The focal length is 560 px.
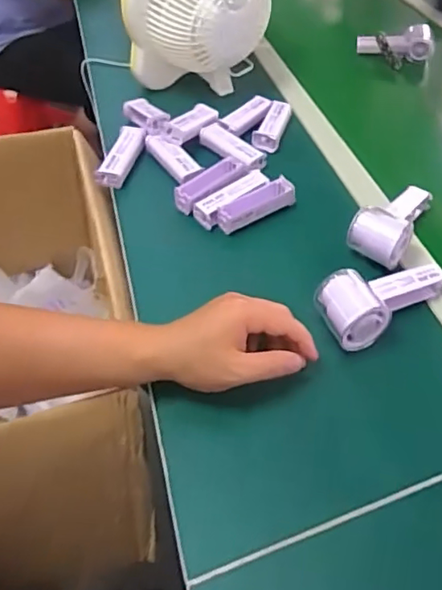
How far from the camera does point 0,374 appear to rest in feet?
1.699

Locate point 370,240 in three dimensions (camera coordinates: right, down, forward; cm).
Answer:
(17.1, -6.2, 62.8)

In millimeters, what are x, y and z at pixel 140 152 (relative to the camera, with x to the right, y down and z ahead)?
(-112, -200, 772)

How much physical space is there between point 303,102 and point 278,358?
50.8 centimetres

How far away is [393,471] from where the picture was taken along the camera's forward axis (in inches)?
19.91

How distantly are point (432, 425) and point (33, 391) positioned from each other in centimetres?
35.1

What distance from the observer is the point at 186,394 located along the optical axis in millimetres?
558

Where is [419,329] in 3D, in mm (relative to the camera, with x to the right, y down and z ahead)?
(208, 34, 590)

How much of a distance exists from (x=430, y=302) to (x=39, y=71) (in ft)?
3.982

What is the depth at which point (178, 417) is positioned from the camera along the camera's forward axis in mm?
543

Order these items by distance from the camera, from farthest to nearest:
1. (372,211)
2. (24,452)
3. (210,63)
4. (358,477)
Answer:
1. (210,63)
2. (372,211)
3. (24,452)
4. (358,477)

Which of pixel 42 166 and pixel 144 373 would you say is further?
pixel 42 166

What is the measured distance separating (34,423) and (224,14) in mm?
572

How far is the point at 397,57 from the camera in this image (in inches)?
38.36

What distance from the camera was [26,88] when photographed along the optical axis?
143.5 centimetres

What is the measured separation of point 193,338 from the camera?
20.54 inches

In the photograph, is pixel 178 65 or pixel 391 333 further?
pixel 178 65

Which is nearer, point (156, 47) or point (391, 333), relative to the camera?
point (391, 333)

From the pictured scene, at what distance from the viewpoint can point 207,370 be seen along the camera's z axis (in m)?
0.512

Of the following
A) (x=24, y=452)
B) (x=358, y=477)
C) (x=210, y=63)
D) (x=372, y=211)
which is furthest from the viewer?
(x=210, y=63)

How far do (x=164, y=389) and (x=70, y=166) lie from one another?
42.2cm

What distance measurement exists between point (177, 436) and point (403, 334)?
0.794ft

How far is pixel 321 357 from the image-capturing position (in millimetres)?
574
